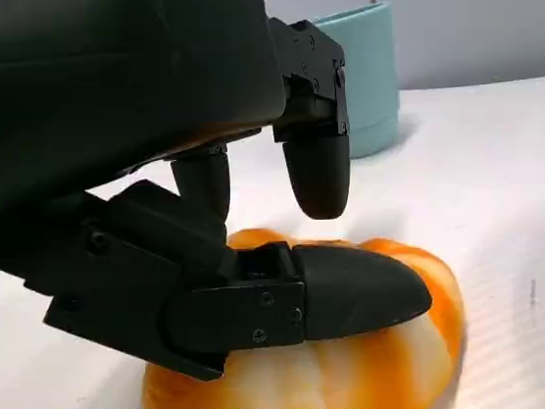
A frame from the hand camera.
**Question:** From the camera's point of view, is the surface at (543, 179) or the surface at (478, 116) farther away?
**Answer:** surface at (478, 116)

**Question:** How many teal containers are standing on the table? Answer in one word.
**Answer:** One

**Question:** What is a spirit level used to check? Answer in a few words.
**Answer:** Whether a surface is level

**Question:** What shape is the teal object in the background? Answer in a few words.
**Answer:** Roughly cylindrical

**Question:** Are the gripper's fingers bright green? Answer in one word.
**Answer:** No

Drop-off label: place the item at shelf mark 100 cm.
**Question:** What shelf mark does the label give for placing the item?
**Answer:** The label gives a shelf mark of 100 cm.

